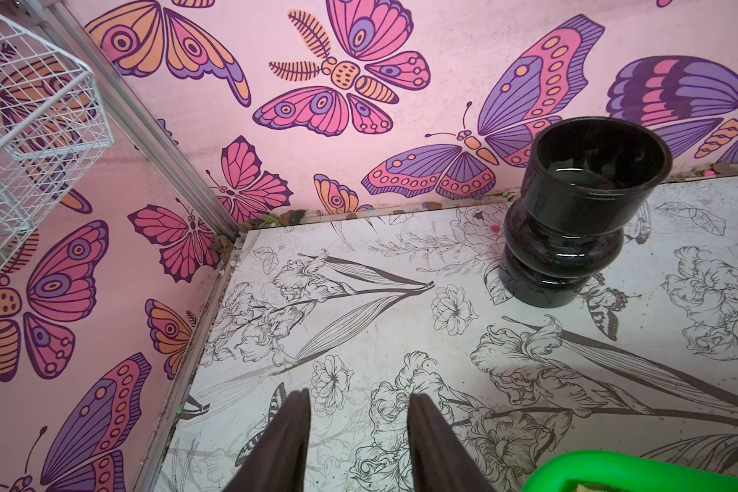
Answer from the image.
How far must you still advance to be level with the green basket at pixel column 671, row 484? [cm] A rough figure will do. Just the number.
3

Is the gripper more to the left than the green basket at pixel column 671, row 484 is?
yes

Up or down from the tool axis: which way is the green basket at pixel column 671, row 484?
down

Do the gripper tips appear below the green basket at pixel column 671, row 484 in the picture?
no

